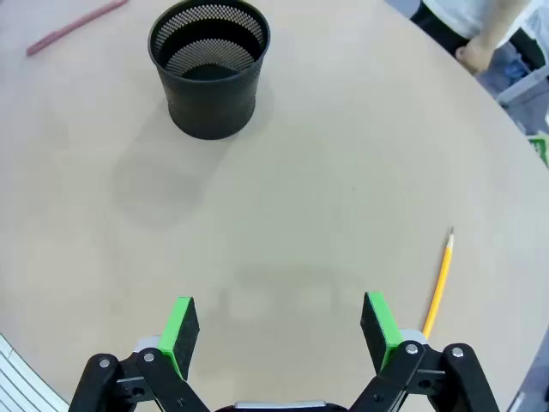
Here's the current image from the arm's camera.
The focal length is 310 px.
| the pink pen at <75, 26> / the orange-yellow pencil at <439, 286> distance | 50.2 cm |
| dist the spot at pixel <343, 305> to the pen holder at <210, 69> | 25.7 cm |
| Distance (the spot at pixel <193, 386>, the spot at pixel <533, 115>) | 230.3 cm |
| the pink pen at <75, 26> distance from viewpoint | 26.5 cm |
| the pen holder at <210, 69> z distance from camera | 27.8 cm |
| farther target (the orange-yellow pencil at <439, 286>, the spot at pixel <483, 106>) | The spot at pixel <483, 106> |
| camera-nearest of the spot at pixel <533, 115> and the spot at pixel <193, 386> | The spot at pixel <193, 386> |
| the spot at pixel <343, 305> depth | 27.1 cm |
